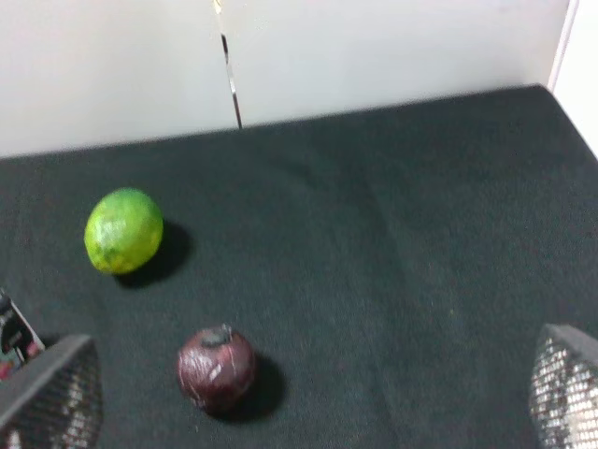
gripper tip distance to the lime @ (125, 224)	41.2 centimetres
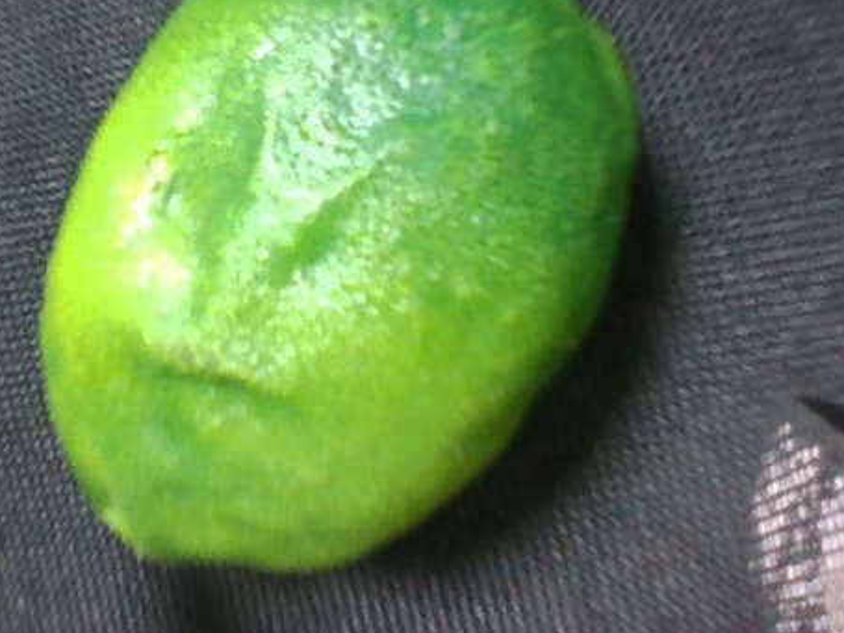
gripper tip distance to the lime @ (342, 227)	2.9 centimetres
